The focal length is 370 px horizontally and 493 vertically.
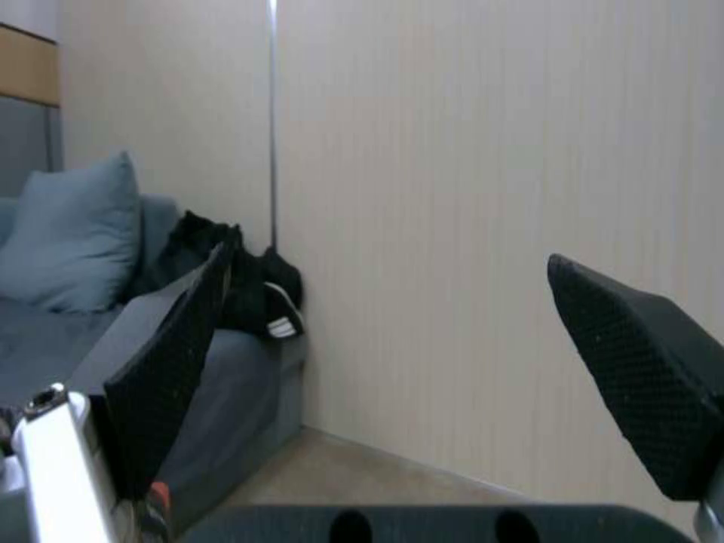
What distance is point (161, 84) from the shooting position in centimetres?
131.1

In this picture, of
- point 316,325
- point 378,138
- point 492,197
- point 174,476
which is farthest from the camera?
point 316,325

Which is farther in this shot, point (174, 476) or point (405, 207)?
point (405, 207)

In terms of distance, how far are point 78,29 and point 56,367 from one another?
1365 mm

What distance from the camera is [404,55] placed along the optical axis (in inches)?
36.21

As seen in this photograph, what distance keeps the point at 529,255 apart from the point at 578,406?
269 mm

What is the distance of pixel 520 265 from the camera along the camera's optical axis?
33.07 inches

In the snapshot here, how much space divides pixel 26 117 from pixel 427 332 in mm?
1766

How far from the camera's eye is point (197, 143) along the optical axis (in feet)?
4.105

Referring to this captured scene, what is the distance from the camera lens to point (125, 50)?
1.385 m

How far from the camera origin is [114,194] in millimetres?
1112

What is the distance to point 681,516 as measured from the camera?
0.739 metres

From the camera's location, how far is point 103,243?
1.106 meters

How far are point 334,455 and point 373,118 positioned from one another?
26.99 inches

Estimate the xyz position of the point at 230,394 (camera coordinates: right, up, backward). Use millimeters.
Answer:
(-288, -195, -802)

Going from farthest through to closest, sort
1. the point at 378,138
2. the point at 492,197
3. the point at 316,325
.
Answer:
the point at 316,325, the point at 378,138, the point at 492,197

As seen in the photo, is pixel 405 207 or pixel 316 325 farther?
pixel 316 325

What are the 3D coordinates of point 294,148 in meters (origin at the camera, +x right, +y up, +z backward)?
(-0.202, 0.275, -1.083)

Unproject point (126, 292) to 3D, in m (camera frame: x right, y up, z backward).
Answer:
(-0.746, -0.045, -1.157)

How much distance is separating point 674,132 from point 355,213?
69.6cm

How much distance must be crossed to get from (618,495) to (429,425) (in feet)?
1.374

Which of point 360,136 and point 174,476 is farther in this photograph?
point 360,136

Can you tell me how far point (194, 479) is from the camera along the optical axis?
726 mm
